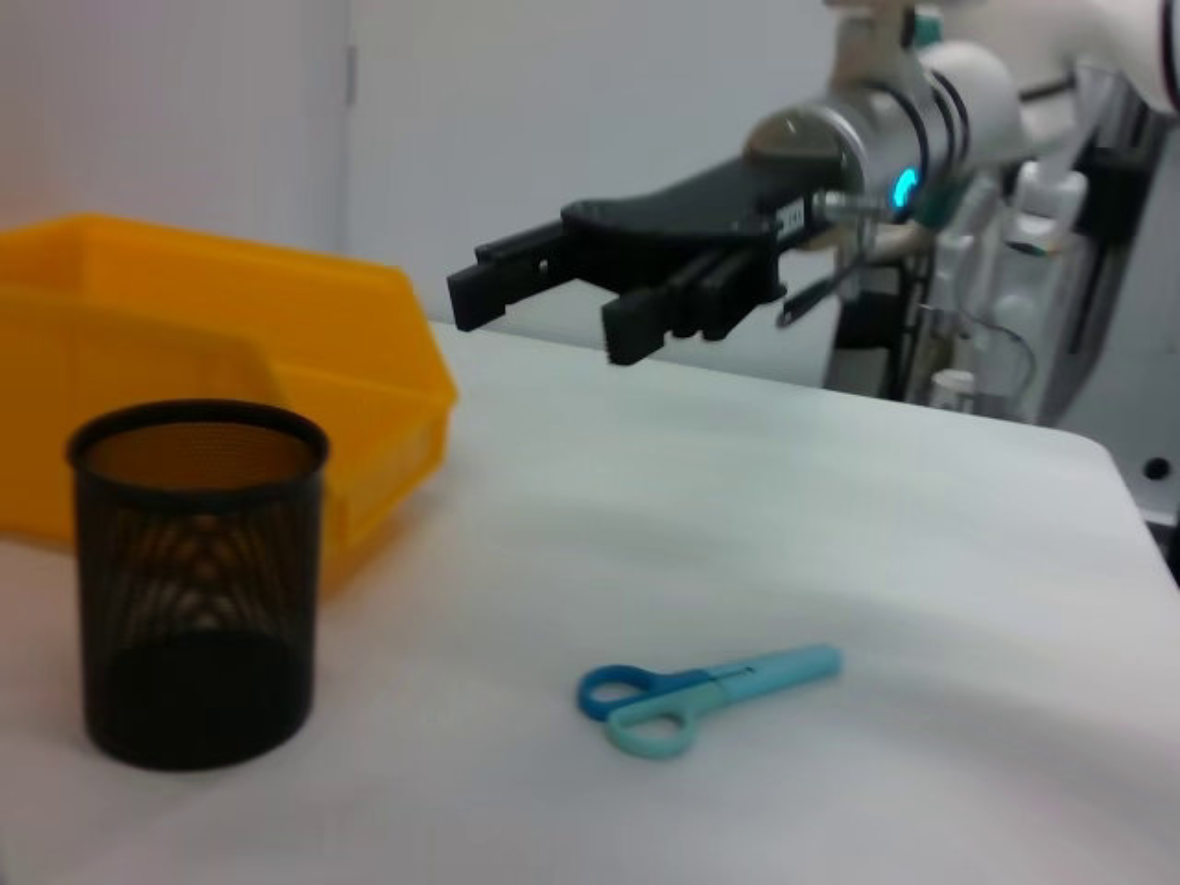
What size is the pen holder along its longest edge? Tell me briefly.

About 129 millimetres, I think.

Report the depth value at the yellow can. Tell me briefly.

Estimated at 448 millimetres.

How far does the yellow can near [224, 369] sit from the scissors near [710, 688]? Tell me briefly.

About 230 millimetres apart.

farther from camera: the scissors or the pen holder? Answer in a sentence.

The scissors are further.

